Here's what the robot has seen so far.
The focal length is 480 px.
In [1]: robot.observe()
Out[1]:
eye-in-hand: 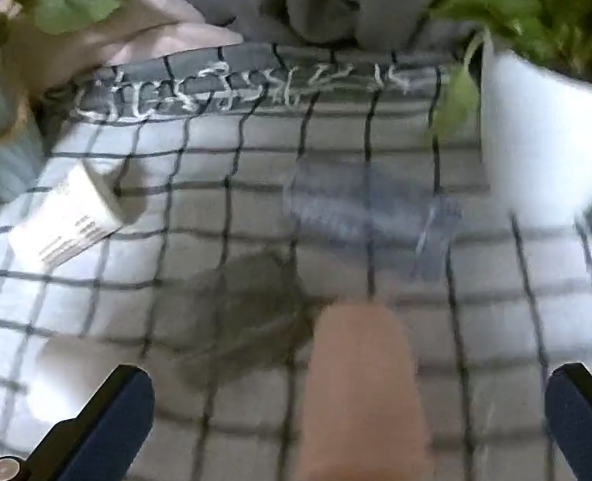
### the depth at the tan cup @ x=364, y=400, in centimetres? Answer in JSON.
{"result_cm": 24.1}

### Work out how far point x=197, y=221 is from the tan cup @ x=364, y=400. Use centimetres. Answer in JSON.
{"result_cm": 23.2}

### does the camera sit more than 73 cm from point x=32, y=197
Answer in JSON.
{"result": false}

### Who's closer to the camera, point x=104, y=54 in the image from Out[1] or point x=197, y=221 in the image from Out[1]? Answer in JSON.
{"result": "point x=197, y=221 in the image from Out[1]"}

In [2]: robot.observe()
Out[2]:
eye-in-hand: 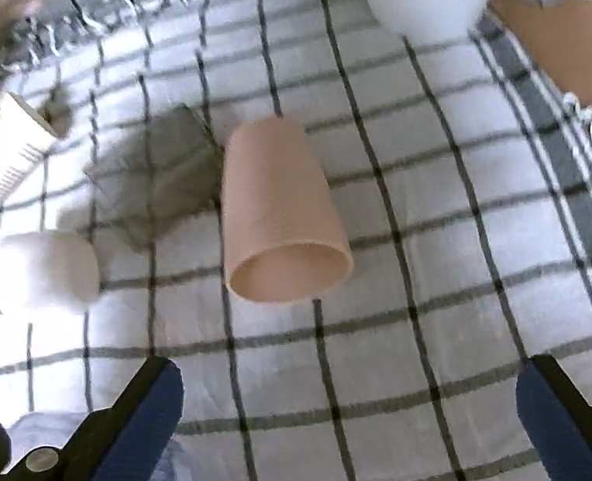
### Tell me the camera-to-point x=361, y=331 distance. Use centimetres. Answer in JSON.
{"result_cm": 28.9}

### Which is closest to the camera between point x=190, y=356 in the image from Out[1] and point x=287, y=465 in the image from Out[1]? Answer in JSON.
{"result": "point x=287, y=465 in the image from Out[1]"}

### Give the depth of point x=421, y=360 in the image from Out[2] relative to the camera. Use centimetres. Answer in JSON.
{"result_cm": 27.2}

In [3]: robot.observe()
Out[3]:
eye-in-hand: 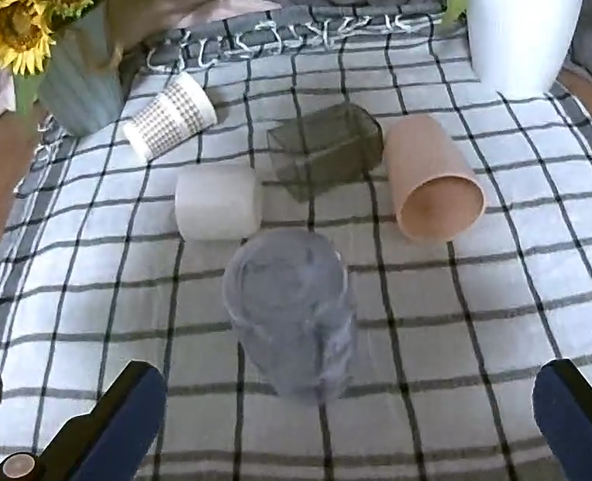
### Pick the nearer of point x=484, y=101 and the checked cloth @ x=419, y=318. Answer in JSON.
{"result": "checked cloth @ x=419, y=318"}

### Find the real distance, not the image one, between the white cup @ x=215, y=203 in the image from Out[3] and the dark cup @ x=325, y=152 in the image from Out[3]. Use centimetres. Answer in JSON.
{"result_cm": 10.5}

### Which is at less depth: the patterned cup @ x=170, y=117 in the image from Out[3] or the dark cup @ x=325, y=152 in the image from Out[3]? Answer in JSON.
{"result": "dark cup"}

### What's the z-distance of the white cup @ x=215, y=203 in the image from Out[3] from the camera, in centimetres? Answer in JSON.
{"result_cm": 38.7}

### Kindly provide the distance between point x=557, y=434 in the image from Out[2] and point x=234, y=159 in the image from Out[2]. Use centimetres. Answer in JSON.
{"result_cm": 25.4}

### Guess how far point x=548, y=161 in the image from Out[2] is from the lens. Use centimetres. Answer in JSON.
{"result_cm": 30.5}

